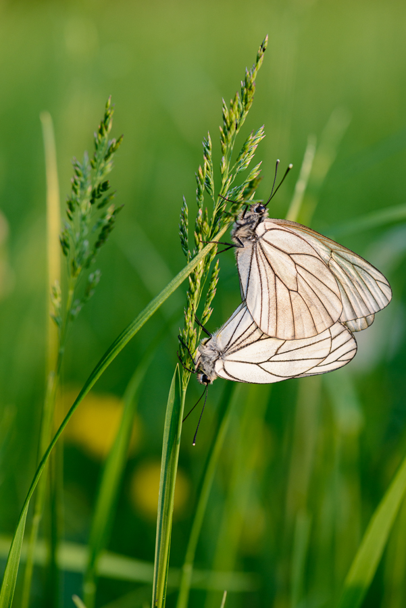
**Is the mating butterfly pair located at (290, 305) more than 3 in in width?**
Nope.

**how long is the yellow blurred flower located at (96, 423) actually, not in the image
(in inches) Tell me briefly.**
Maybe 1.4 in.

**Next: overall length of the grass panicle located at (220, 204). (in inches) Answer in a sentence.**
I'd say 2.5 in.

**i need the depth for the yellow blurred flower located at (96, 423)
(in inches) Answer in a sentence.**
It's 9.3 in away.

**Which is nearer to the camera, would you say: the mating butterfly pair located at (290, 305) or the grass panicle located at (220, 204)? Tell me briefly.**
The grass panicle.

